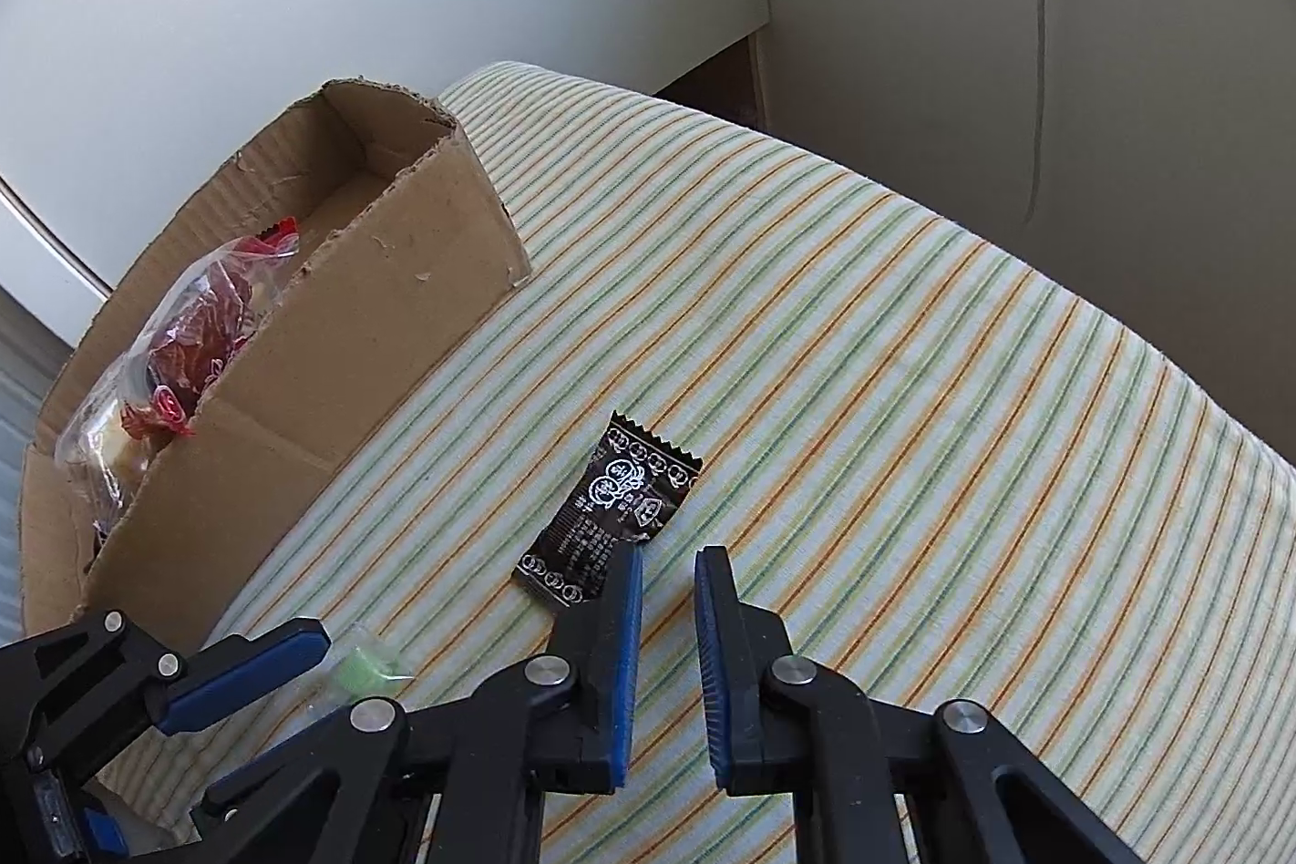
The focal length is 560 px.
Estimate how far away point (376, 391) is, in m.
0.16
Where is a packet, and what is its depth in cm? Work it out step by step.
Pixel: (608, 524)
Edges: (551, 608), (660, 439)
Span in the image = √((660 - 551)² + (608 - 439)²) = 201 px
Physical span ≈ 5.1 cm
Distance from the camera = focal length · physical span / span in the image = 560 · 5.1 / 201 = 14.2 cm
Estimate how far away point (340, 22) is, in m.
0.23
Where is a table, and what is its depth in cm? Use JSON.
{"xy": [977, 392], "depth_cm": 13.6}
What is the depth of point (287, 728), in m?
0.13
